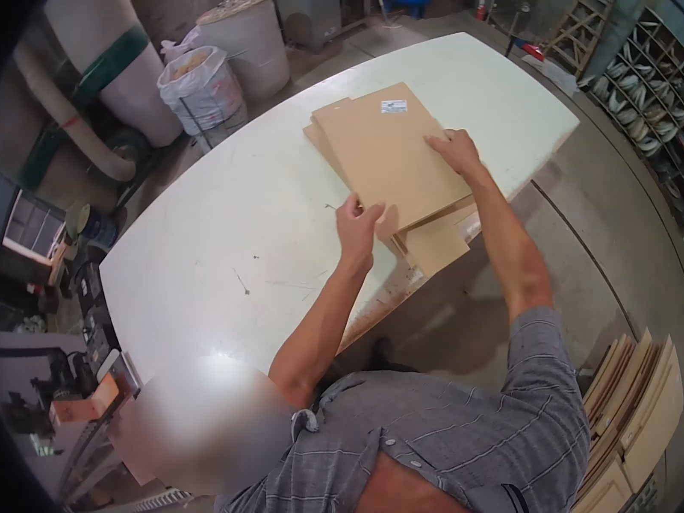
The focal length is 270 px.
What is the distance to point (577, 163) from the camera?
4.933ft

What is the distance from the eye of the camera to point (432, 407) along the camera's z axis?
288 mm

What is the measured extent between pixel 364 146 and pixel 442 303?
1223mm

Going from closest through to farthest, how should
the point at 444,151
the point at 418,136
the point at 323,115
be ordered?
1. the point at 444,151
2. the point at 418,136
3. the point at 323,115

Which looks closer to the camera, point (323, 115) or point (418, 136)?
point (418, 136)

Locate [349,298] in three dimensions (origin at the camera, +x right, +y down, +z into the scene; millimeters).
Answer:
(11, 69, 430)

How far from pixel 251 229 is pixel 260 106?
1695mm

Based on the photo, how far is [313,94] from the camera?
807 millimetres

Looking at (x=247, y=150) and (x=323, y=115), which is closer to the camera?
(x=323, y=115)

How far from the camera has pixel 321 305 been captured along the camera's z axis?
415 millimetres

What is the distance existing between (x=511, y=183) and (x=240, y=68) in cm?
190.2

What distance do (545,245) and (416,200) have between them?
1.629 meters

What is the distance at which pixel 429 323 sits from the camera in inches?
58.61

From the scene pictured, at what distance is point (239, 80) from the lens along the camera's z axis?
1.514 m

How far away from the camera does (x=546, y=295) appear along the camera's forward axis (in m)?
0.313

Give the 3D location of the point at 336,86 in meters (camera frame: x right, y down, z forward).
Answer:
(-0.034, -0.611, 0.817)

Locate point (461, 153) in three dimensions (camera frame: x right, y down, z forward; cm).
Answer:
(22.2, -19.4, 43.6)

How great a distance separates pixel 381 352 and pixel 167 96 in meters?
2.195

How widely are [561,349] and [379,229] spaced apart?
1.289ft

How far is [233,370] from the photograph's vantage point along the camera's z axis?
0.598 meters

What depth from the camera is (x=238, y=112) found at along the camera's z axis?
167.4cm

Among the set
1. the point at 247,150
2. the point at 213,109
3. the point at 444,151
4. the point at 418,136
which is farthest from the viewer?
the point at 213,109

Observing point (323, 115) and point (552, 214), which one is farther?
point (552, 214)
